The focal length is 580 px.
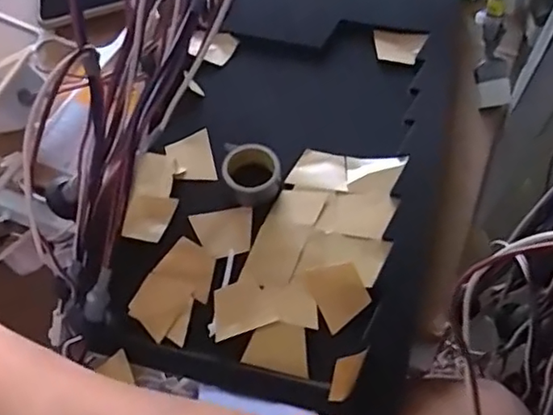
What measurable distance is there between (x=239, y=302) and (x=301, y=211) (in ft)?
0.239

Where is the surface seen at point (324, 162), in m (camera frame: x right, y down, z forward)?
(0.033, -0.031, 0.407)

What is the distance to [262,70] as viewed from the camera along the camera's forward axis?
453 millimetres

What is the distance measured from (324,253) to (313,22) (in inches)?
7.92

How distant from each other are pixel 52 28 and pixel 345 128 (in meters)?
0.261

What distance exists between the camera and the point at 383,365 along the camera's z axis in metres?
0.349

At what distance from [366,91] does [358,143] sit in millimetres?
46

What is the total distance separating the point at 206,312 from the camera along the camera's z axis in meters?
0.374

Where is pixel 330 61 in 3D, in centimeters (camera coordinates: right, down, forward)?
(4.2, -11.3, 45.0)

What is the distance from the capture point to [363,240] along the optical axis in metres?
0.369

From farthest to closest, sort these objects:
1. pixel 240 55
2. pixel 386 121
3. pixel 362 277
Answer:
pixel 240 55 > pixel 386 121 > pixel 362 277

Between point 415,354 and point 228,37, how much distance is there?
10.97 inches

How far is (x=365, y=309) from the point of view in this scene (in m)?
0.356

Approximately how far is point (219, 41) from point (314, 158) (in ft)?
0.430

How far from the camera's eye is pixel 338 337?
1.177 feet

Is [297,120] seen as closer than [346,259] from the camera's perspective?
No

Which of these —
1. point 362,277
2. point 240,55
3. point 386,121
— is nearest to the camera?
point 362,277

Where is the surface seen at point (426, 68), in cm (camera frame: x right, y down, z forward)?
(11.3, -10.4, 43.6)

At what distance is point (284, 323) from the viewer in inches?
14.26

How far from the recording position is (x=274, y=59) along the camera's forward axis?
0.457m

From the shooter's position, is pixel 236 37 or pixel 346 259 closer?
pixel 346 259

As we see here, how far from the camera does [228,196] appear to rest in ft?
1.280
